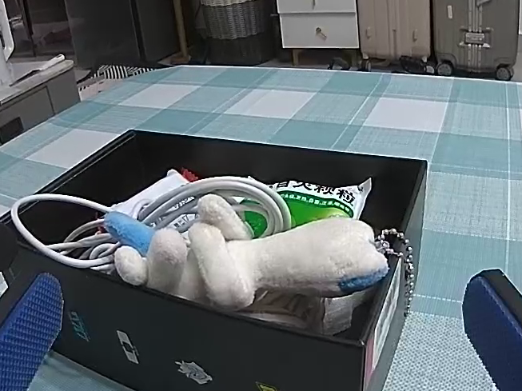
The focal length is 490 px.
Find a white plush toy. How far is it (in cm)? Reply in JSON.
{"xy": [224, 264], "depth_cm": 15.3}
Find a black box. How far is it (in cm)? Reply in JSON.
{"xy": [304, 390], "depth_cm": 14.3}
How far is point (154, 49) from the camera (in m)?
2.387
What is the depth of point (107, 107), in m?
0.562
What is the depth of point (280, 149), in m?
0.248
